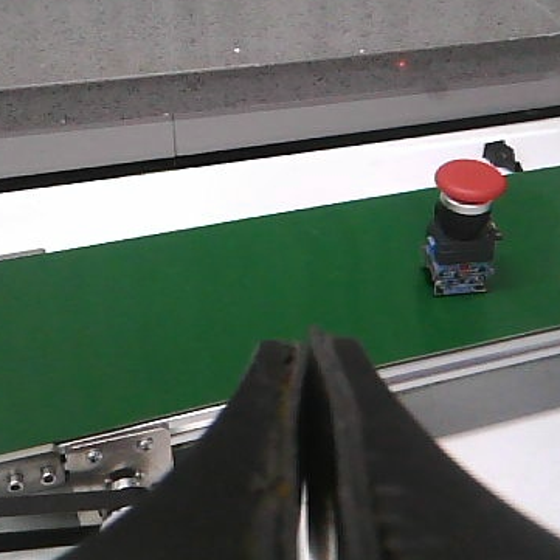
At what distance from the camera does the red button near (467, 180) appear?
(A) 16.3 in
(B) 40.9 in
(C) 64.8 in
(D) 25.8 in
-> A
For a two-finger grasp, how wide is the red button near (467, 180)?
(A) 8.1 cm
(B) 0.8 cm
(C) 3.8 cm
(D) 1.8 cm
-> C
